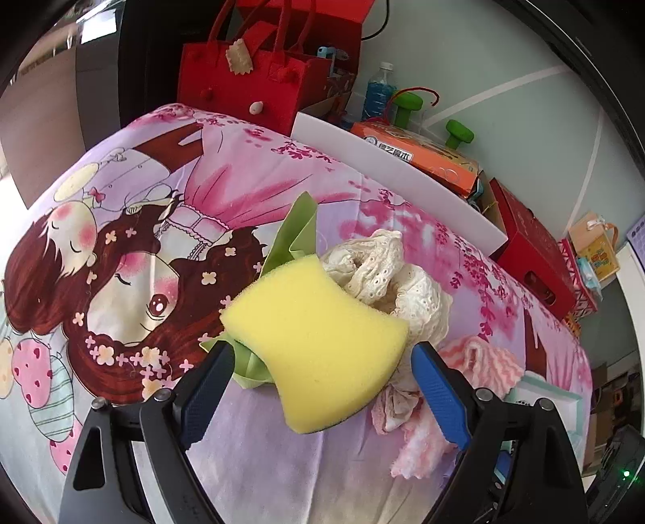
the depth at the yellow sponge at 318,343? Answer in meters. Roughly is fine. 0.12
the depth at the bedsheet at 250,455? Answer in meters. Roughly is fine. 0.13
the depth at point 178,341? Answer in meters. Roughly is fine. 0.15
the depth at the green cloth at 300,229? Answer in meters. Roughly is fine. 0.19
